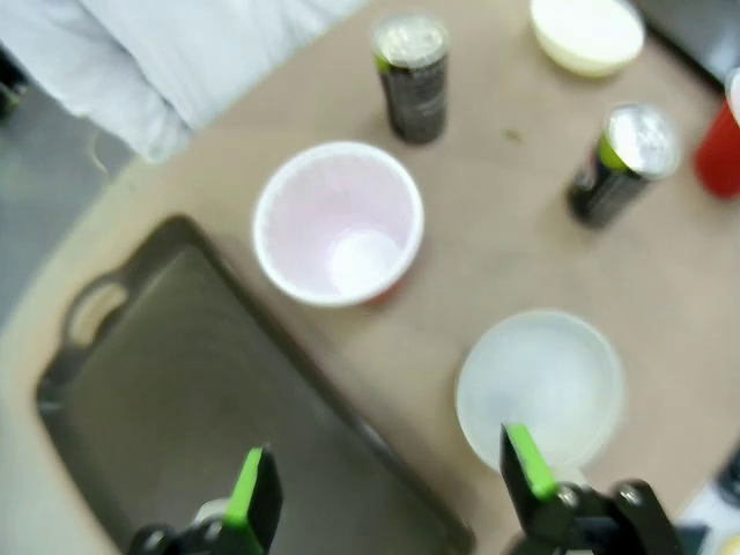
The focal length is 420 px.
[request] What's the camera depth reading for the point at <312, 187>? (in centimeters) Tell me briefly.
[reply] 27.3 cm.
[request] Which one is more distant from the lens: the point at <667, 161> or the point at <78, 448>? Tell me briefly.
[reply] It's the point at <78, 448>.
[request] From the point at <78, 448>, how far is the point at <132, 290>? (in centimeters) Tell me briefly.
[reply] Just about 16.5 cm.
